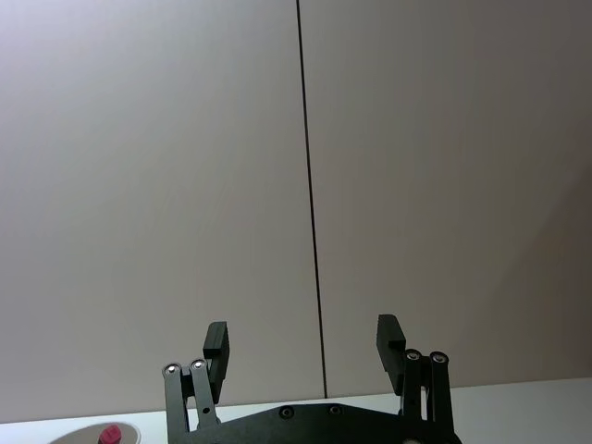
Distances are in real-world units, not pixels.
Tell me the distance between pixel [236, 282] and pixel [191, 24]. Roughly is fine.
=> 0.37 m
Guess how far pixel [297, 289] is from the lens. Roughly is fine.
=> 0.54 m
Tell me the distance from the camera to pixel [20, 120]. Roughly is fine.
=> 0.52 m
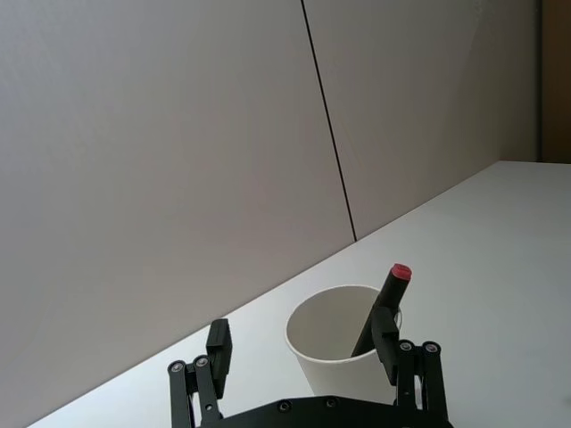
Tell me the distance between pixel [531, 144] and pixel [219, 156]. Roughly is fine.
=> 0.75 m
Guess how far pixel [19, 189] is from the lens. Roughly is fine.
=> 0.37 m
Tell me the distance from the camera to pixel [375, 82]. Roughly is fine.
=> 0.57 m
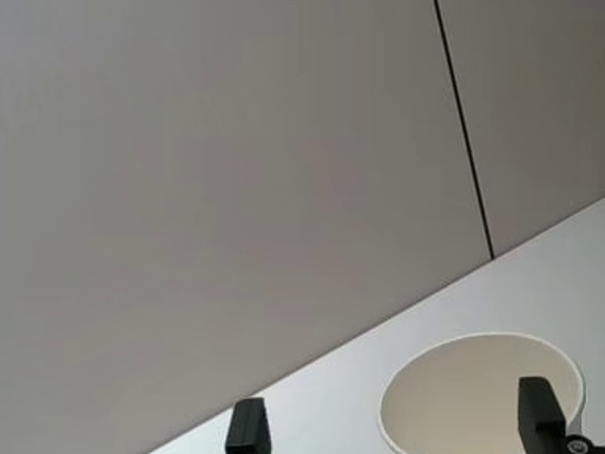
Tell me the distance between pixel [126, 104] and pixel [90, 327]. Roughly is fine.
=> 0.16 m
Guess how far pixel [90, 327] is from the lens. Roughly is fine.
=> 0.46 m
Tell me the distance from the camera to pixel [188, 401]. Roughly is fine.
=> 0.50 m
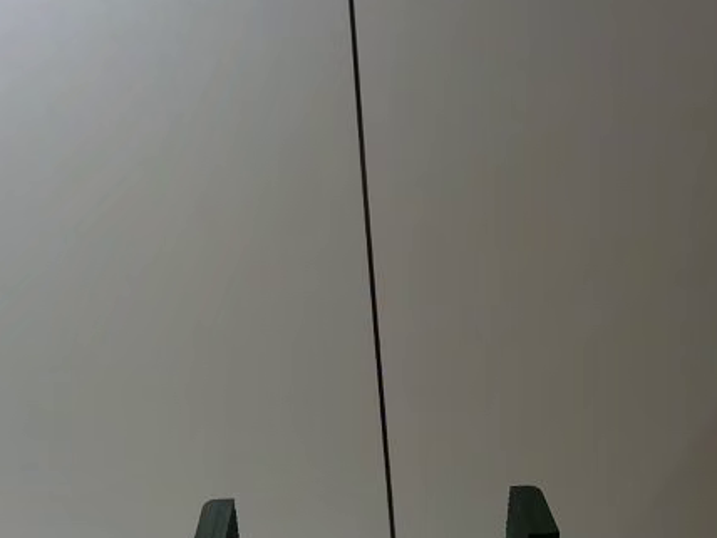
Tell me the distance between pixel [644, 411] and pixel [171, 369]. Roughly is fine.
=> 0.39 m
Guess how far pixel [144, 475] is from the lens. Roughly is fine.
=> 0.54 m
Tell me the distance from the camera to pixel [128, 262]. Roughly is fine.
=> 0.53 m
